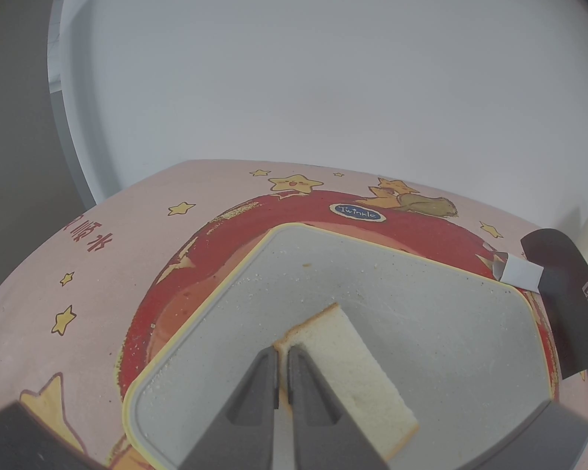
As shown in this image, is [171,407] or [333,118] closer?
[171,407]

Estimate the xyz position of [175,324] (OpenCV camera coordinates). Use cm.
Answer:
(-7.5, 5.5, 10.1)

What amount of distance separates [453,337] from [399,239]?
10.6 cm

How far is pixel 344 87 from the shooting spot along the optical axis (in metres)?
0.290

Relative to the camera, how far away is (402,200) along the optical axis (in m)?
0.259

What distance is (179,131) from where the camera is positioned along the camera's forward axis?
422 millimetres

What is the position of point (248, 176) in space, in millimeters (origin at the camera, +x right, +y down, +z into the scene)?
(-78, -104, 326)

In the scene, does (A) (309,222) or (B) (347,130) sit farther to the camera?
(B) (347,130)

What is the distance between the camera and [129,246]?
16.3 cm

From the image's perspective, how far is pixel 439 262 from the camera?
0.151 metres

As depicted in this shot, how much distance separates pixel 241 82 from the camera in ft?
1.075

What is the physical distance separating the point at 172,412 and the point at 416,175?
0.444m

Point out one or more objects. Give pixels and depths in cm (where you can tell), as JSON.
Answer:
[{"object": "grey board", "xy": [412, 295], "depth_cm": 12.1}, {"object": "bread", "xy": [352, 373]}]

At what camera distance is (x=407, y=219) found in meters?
0.213

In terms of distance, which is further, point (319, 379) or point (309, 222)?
point (309, 222)

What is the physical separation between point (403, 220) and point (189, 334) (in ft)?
0.772

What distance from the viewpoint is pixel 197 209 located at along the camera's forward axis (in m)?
0.226

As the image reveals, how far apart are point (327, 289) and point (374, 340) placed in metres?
0.045
